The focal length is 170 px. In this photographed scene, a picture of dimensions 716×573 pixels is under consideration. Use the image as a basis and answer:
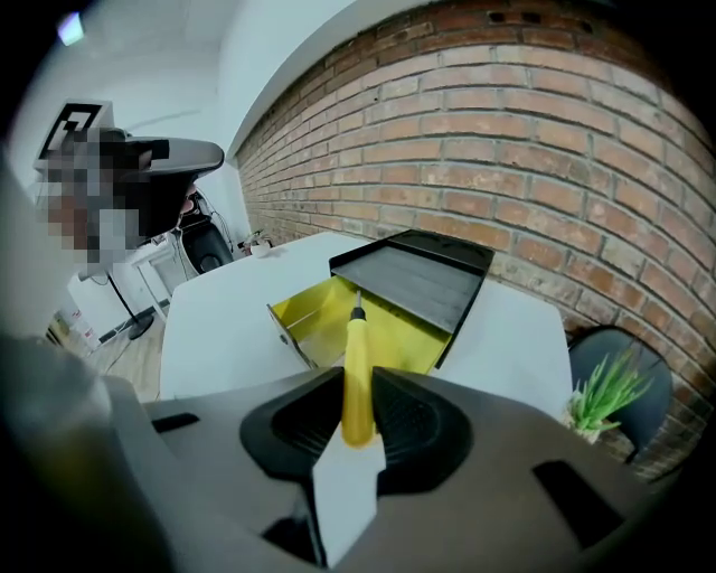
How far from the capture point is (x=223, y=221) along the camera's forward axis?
1547 mm

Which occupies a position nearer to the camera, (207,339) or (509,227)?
(207,339)

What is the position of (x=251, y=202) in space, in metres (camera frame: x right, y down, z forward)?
(-1.057, -0.809, 1.410)

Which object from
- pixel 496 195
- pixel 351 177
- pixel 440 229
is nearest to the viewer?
pixel 496 195

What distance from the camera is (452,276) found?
22.9 centimetres

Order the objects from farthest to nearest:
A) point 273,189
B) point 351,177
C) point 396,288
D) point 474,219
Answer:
point 273,189
point 351,177
point 474,219
point 396,288

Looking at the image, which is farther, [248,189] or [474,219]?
[248,189]

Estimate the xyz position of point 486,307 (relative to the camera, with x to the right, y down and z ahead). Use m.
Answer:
(0.226, 0.042, 0.255)

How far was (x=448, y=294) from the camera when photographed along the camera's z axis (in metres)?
0.19

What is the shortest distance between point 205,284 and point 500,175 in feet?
2.40

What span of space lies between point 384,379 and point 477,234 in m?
0.38

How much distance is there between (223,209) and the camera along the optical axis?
1.50m

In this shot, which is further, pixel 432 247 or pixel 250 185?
pixel 250 185

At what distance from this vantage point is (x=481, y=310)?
249mm

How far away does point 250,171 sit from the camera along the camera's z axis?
116.4 cm

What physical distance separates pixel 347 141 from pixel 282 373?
2.035 ft

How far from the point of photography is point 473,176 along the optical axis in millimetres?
273

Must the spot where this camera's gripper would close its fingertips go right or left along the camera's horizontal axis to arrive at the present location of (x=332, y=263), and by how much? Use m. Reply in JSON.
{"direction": "left", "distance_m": 0.032}

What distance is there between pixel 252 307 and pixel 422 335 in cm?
29.3

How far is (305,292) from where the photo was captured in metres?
0.23

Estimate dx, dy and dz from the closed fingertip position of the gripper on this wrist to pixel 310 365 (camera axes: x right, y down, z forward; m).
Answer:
(-0.039, 0.026, 0.043)

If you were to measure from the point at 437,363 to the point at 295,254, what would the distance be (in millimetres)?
460

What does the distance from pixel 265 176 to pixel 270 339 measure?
1216 millimetres

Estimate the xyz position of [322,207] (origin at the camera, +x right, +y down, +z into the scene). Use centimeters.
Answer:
(-14.8, -32.0, 66.5)

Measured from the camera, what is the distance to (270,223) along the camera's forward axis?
1.20m

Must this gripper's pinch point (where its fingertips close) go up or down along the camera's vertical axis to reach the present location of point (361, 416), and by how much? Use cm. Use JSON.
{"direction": "down", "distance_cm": 3.2}

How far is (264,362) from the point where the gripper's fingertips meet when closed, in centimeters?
14.8
